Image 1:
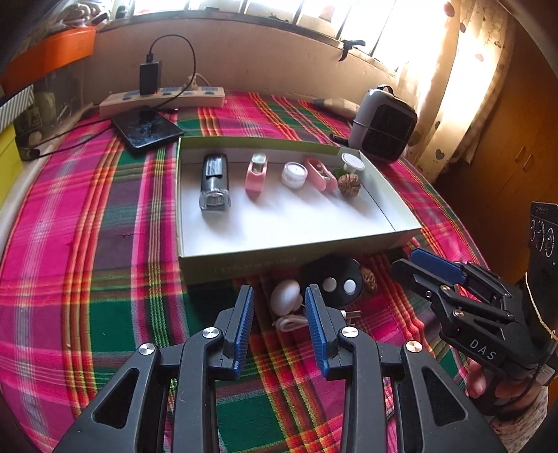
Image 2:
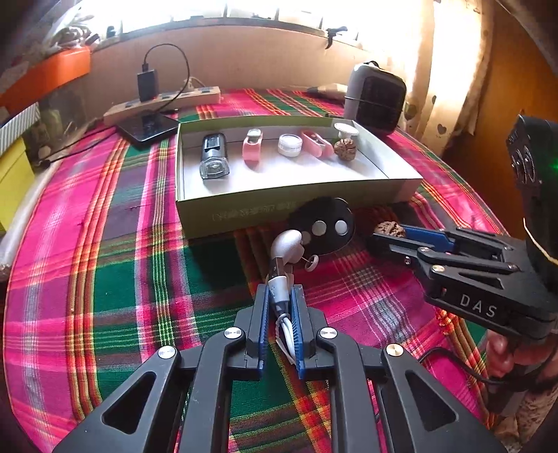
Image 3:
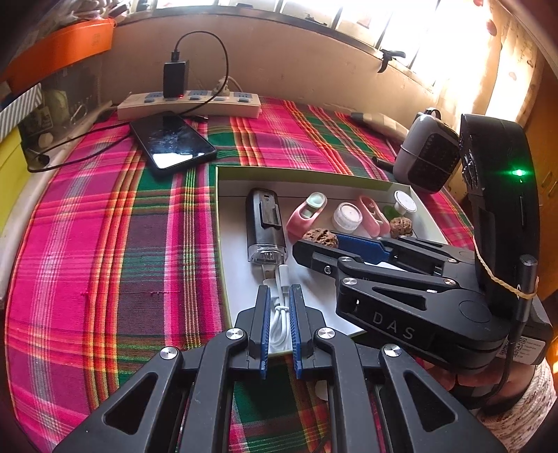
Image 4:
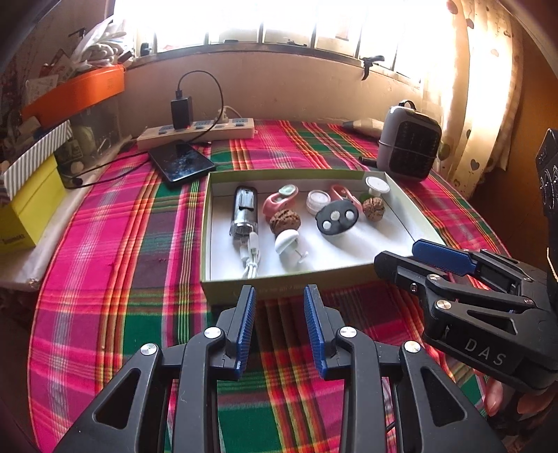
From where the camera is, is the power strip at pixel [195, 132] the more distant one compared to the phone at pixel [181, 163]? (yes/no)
yes
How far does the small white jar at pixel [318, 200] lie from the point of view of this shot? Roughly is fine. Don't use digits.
twenty-four centimetres
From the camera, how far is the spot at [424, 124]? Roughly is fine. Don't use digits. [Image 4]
twenty-six centimetres
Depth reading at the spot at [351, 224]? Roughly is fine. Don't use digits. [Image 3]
nineteen centimetres
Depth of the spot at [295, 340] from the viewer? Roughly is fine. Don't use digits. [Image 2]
eight centimetres
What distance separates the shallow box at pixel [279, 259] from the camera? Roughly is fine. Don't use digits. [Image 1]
fifteen centimetres
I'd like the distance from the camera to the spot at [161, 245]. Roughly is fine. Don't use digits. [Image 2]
fourteen centimetres
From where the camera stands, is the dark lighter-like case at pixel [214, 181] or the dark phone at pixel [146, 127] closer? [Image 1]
the dark lighter-like case
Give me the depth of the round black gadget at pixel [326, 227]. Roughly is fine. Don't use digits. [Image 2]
fourteen centimetres
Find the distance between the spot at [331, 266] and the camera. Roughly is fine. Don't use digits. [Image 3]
thirteen centimetres
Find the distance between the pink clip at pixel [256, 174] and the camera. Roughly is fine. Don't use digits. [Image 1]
twenty centimetres
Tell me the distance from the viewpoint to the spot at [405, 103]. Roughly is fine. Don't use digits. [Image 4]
twenty-nine centimetres
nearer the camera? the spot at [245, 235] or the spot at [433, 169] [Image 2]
the spot at [245, 235]
